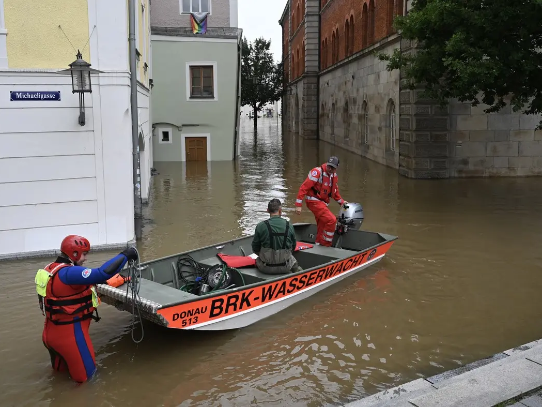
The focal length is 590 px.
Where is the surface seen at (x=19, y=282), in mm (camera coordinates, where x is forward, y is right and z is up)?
(9188, -3963, -1249)

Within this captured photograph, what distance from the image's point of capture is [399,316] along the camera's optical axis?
8.09 meters

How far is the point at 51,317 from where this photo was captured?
225 inches

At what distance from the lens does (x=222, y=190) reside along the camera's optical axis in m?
19.3

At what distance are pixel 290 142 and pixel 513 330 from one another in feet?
118

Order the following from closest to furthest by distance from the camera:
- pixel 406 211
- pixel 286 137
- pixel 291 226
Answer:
pixel 291 226 < pixel 406 211 < pixel 286 137

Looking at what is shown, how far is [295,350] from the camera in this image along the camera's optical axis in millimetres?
7007

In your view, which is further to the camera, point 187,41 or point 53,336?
point 187,41

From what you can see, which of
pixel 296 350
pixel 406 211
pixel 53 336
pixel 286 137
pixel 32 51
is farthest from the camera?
pixel 286 137

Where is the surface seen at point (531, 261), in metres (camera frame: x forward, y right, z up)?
(10.67, 4.55, -1.02)

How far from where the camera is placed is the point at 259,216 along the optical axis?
14849mm

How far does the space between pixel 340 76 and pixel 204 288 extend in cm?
2866

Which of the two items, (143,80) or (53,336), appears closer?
(53,336)

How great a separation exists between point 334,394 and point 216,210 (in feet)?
33.5

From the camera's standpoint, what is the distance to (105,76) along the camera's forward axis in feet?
34.0

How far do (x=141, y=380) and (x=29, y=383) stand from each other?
1.16m

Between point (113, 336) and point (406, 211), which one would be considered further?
point (406, 211)

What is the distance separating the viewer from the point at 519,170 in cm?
2132

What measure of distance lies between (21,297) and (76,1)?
202 inches

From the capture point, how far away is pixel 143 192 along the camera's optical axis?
1698 centimetres

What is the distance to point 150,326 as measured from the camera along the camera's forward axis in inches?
297

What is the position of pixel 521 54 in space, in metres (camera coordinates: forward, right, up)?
(13.48, 5.53, 3.30)

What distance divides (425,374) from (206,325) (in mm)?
2451
